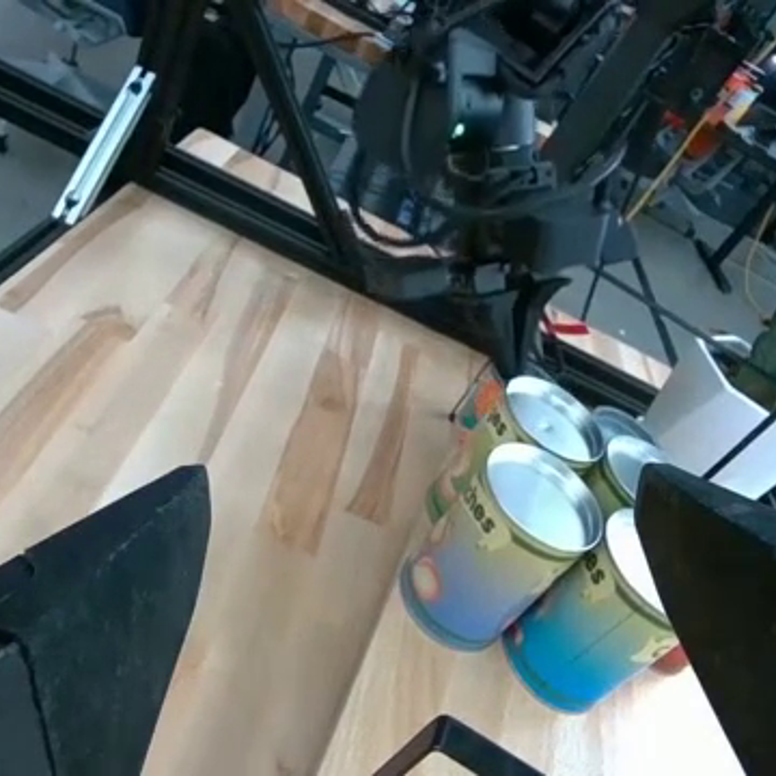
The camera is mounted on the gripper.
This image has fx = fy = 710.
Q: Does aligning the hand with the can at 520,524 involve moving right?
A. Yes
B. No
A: A
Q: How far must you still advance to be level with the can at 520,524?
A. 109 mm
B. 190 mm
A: B
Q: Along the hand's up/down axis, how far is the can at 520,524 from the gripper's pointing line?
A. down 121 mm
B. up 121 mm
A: A
